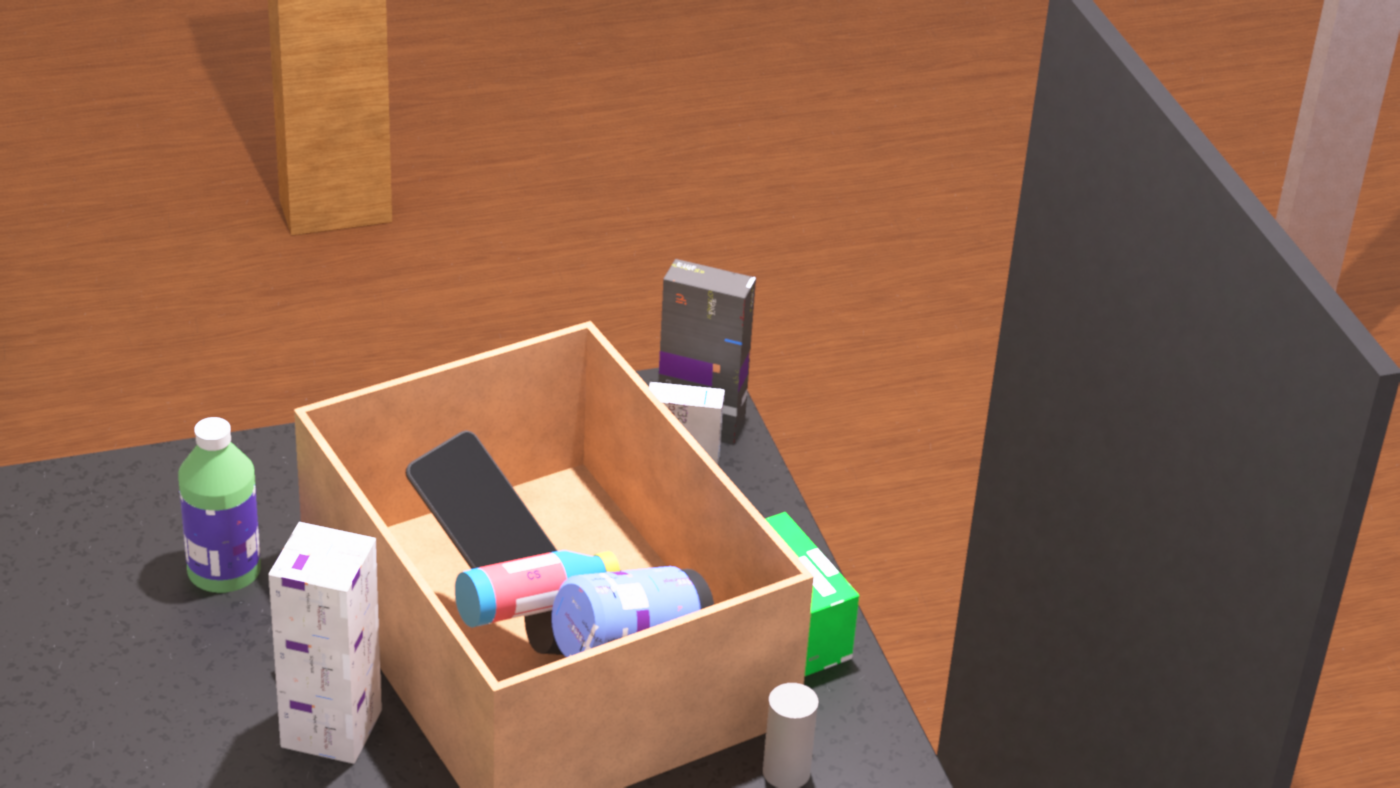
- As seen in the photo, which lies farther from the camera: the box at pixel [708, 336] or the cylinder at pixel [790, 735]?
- The box.
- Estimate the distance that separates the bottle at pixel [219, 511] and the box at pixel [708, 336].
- 1.7 ft
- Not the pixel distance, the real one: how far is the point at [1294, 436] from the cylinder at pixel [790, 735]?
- roughly 1.6 ft
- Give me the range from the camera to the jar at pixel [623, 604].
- 7.1 ft, roughly.
